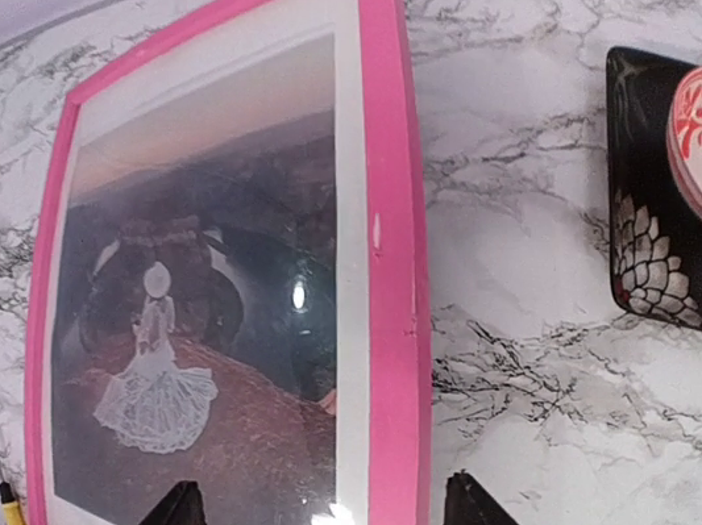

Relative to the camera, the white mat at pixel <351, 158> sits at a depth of 205 mm.
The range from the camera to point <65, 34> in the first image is 420 mm.
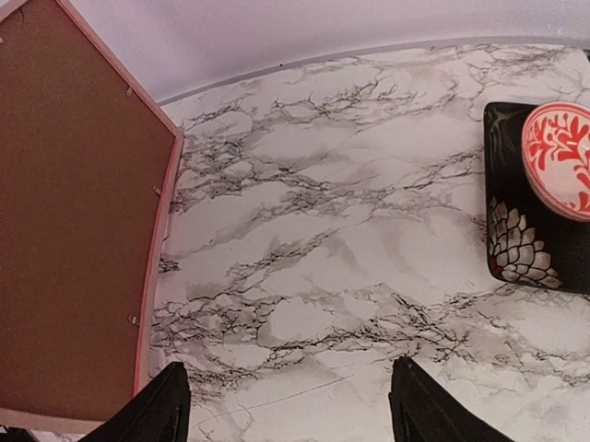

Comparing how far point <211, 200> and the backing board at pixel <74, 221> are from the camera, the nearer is the backing board at pixel <74, 221>.
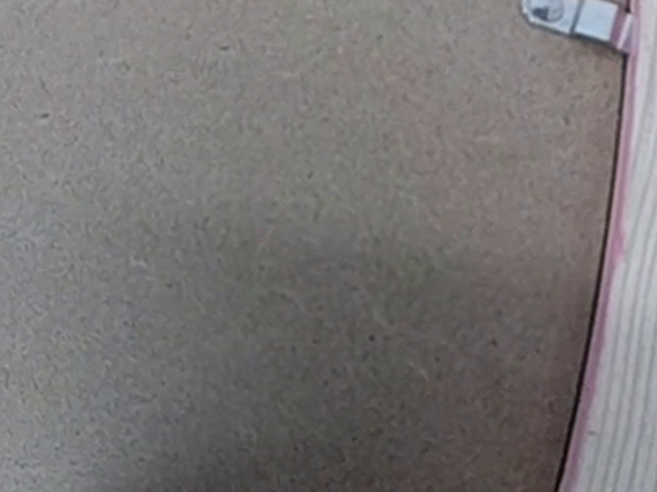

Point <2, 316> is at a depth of 113 mm.
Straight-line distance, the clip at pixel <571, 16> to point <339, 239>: 56 mm.
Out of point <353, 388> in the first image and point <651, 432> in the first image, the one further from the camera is point <651, 432> in the first image.
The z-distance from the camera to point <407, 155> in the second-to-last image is 318 mm.
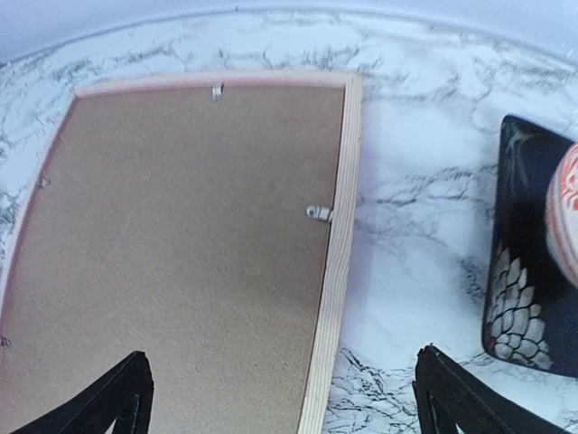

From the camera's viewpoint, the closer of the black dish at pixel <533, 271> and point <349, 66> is the black dish at pixel <533, 271>.
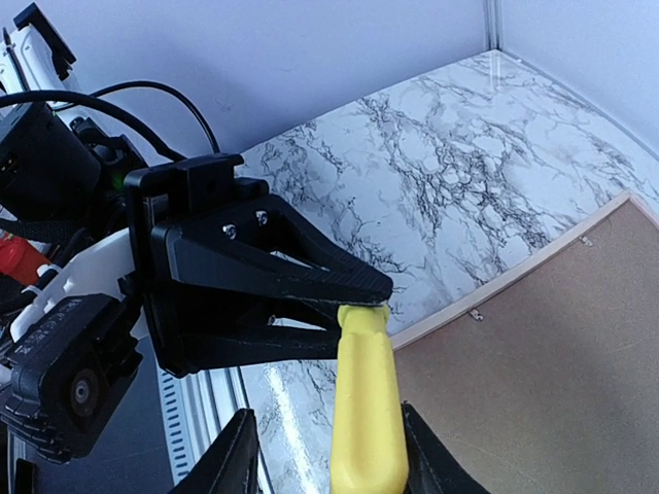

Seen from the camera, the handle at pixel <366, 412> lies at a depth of 80 mm.
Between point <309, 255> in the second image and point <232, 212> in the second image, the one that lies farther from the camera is point <232, 212> in the second image.
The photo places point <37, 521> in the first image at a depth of 278 mm.
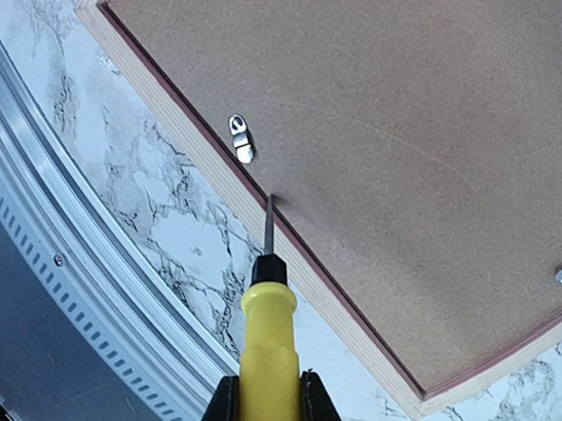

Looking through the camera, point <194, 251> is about 210 mm away.
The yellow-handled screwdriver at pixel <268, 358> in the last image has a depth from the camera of 85 mm.
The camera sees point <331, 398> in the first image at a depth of 187 mm.
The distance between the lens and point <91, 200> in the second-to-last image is 164 mm.
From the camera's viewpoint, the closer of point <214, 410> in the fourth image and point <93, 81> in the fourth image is point <214, 410> in the fourth image.
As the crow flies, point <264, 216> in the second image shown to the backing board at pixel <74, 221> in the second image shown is 206 mm.
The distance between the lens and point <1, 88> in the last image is 216 mm.
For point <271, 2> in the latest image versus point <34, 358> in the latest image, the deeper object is point <34, 358> in the latest image.
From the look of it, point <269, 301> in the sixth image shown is 104 mm from the camera.
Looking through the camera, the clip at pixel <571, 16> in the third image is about 106 mm away.
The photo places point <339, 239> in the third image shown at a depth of 105 mm.
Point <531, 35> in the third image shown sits 107 mm from the camera.
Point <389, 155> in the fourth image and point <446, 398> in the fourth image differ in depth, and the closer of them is point <446, 398> in the fourth image.
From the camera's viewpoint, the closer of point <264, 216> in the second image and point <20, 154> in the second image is point <20, 154> in the second image.
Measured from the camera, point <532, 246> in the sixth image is 150 mm away.
